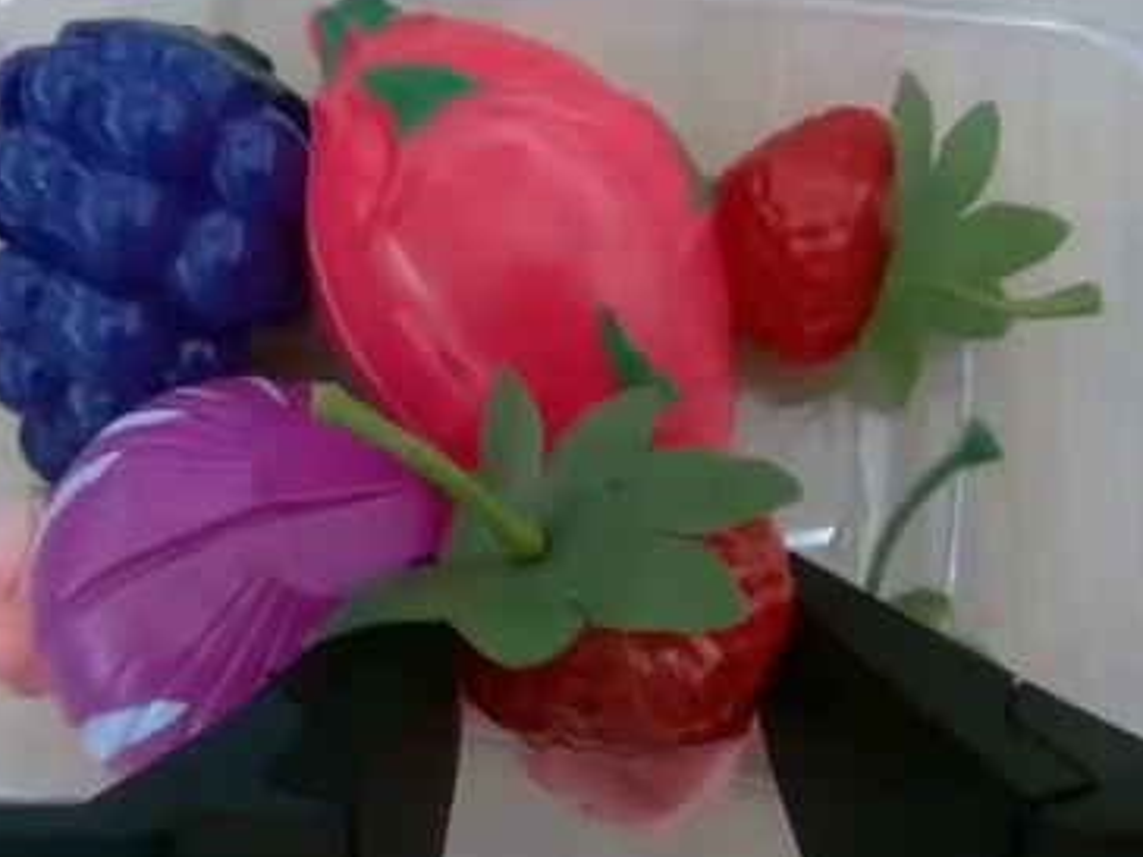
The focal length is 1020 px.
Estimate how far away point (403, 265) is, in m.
0.11
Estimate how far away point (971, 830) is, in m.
0.06
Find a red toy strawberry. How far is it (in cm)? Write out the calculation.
Location: (868, 246)
Edge pixels: (824, 114), (931, 338)
Apparent span = sqrt((931 - 824)^2 + (338 - 114)^2) = 248 px
Actual span: about 3.1 cm
Depth = focal length * actual span / apparent span = 1020 * 3.1 / 248 = 12.8 cm
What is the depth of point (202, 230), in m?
0.12
